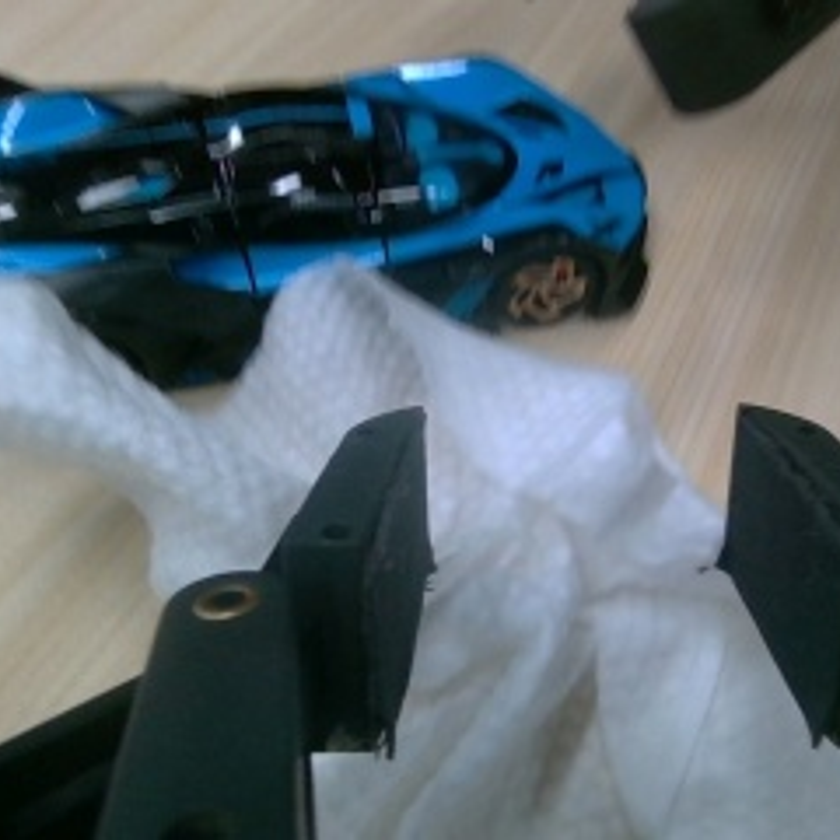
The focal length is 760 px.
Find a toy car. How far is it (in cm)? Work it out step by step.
Pixel: (155, 197)
Edge pixels: (235, 94), (237, 374)
Span in pixels = √((237 − 235)² + (374 − 94)²) = 280 px
Actual span ≈ 5.4 cm
Distance from the camera = focal length × actual span / span in pixels = 760 × 5.4 / 280 = 14.7 cm
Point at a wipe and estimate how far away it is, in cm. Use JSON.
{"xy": [603, 722], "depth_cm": 9.6}
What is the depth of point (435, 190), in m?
0.15
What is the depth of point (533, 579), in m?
0.10
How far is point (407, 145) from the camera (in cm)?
15.5
